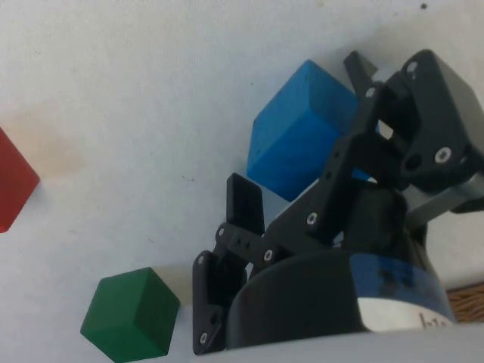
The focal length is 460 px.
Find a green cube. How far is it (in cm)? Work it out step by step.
Location: (130, 318)
Edge pixels: (90, 304), (173, 325)
Span in pixels = √((173 − 90)² + (325 − 304)²) = 86 px
Actual span ≈ 6.7 cm
Depth = focal length × actual span ÷ span in pixels = 460 × 6.7 ÷ 86 = 35.8 cm
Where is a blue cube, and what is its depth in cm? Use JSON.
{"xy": [296, 130], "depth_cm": 20.7}
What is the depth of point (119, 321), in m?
0.34
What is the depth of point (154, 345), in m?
0.35
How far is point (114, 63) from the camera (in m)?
0.25
